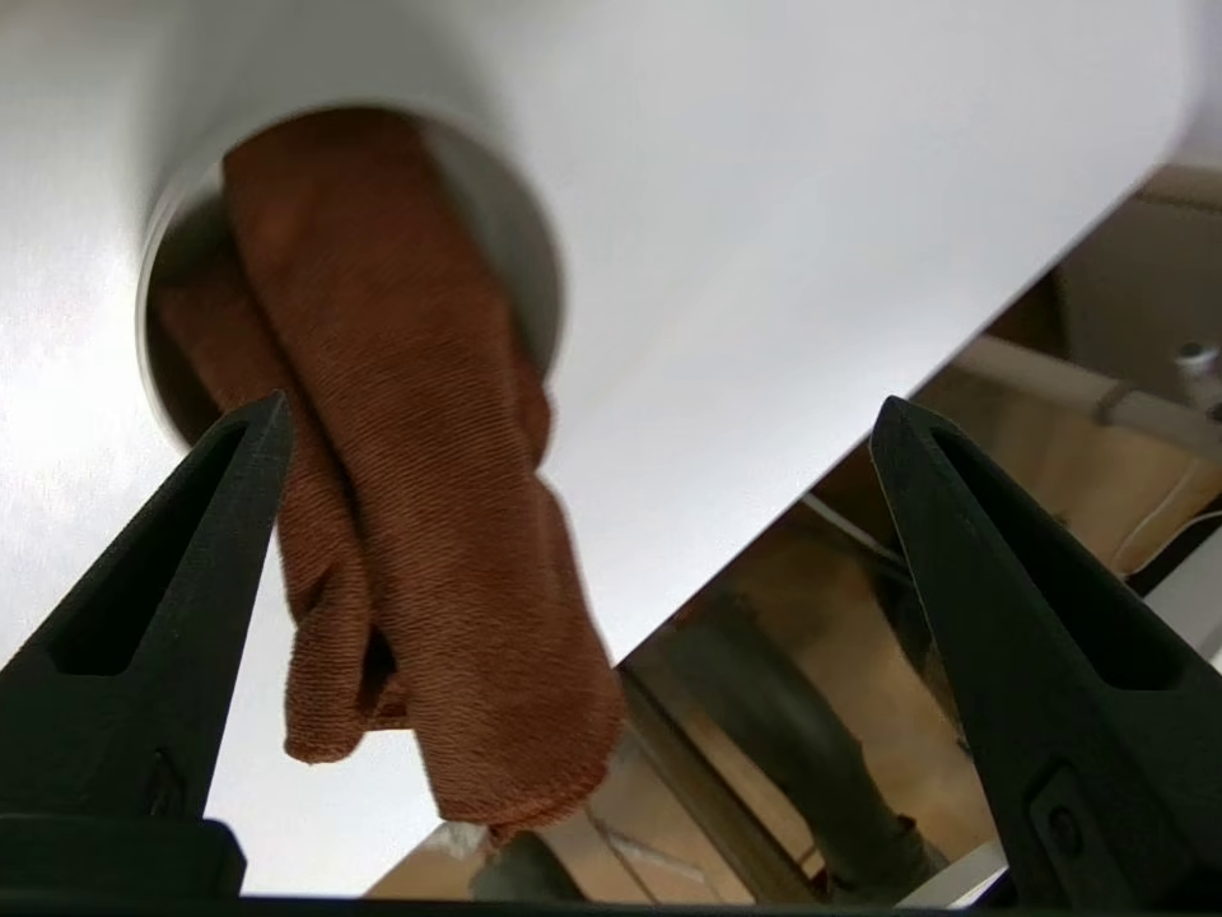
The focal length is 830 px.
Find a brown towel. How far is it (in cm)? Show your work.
Position in the image: (447, 647)
Edge pixels: (284, 124), (490, 824)
Size in the image = sqrt((490 - 284)**2 + (824 - 124)**2) = 730 px
True size ~ 17.8 cm
Distance = focal length * true size / size in the image = 830 * 17.8 / 730 = 20.2 cm
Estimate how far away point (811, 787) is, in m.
1.348
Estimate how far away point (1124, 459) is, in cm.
216.2
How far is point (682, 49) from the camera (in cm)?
29.9
